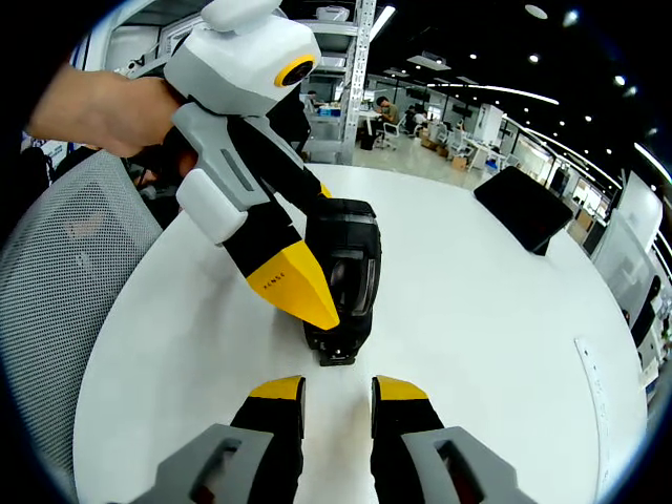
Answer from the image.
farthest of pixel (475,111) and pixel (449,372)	pixel (475,111)
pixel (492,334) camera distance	17.1 cm
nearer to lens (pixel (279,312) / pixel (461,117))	pixel (279,312)
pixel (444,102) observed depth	398.5 cm
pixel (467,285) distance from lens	21.9 cm
